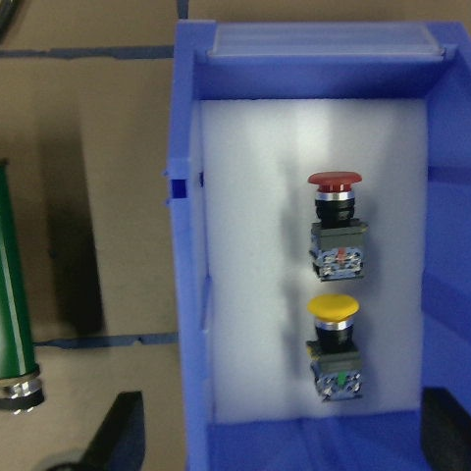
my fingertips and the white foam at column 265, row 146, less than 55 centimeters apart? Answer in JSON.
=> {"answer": true}
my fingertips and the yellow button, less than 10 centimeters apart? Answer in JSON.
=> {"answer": false}
